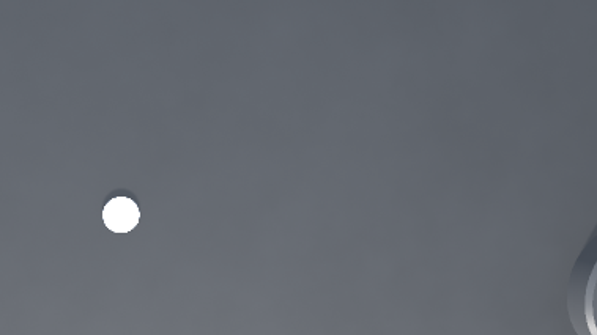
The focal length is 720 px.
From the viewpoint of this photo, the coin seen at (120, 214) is 38.4 cm away.
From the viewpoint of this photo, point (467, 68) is 44.2 cm away.
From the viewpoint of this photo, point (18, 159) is 36.9 cm away.
